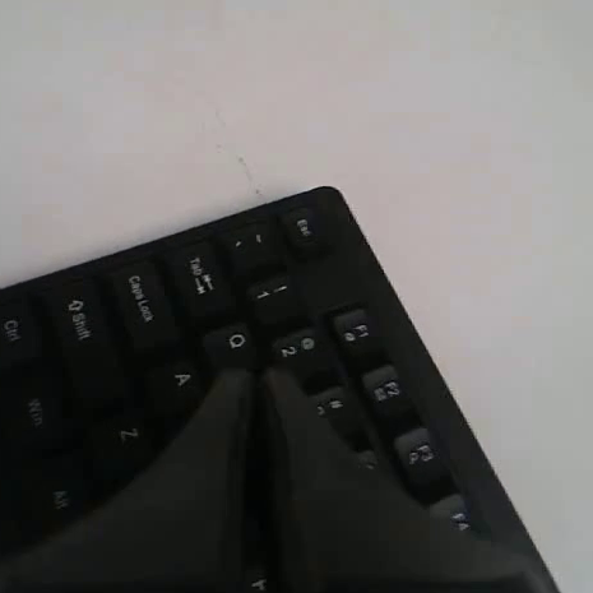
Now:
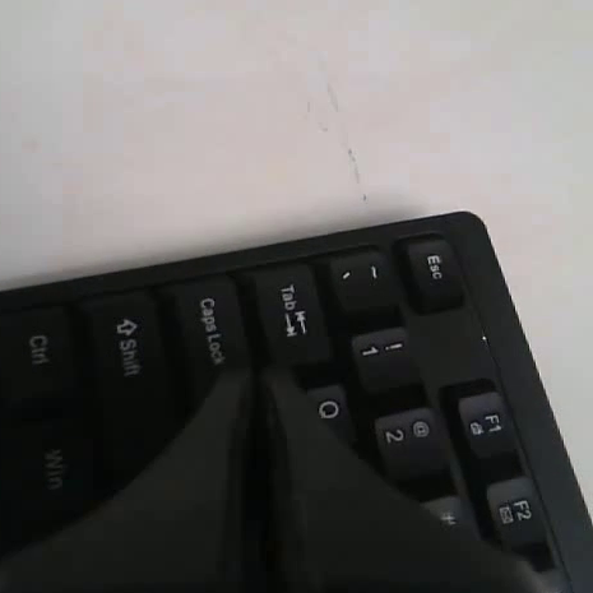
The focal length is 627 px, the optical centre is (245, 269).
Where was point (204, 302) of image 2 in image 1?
[132, 279]
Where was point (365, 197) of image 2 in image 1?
[257, 190]
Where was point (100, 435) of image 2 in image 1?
[66, 384]
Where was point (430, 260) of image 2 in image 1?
[300, 224]
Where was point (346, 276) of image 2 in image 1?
[238, 244]
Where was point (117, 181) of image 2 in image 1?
[60, 208]
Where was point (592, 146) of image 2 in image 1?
[433, 125]
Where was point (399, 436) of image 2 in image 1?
[292, 351]
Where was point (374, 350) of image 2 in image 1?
[265, 293]
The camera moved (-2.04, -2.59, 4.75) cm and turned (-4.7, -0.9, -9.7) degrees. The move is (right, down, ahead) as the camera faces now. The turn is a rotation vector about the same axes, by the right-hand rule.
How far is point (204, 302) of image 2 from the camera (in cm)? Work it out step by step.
In image 1: (132, 279)
Lens distortion: small
With the camera's turn undone = (132, 279) rotated by (4.7, 0.9, 9.7) degrees = (146, 209)
Disparity in y = 209 − 302 = -93 px
Pixels from centre = 209 − 269 = -60 px
Depth = (focal length × move down − pixels from centre × move ahead) / disparity = (627 × (-2.59) − (-60) × 4.75) / (-93) = (-1623.93 − (-285)) / (-93) = -1338.93 / (-93) = 14.4 cm
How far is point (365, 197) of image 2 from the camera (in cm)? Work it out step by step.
In image 1: (257, 190)
Lens distortion: small
With the camera's turn undone = (257, 190) rotated by (4.7, 0.9, 9.7) degrees = (285, 141)
Disparity in x = 285 − 365 = -80 px
Pixels from centre = 285 − 245 = 40 px
Depth = (focal length × move right − pixels from centre × move ahead) / disparity = (627 × (-2.04) − 40 × 4.75) / (-80) = (-1279.08 − 190) / (-80) = -1469.08 / (-80) = 18.4 cm
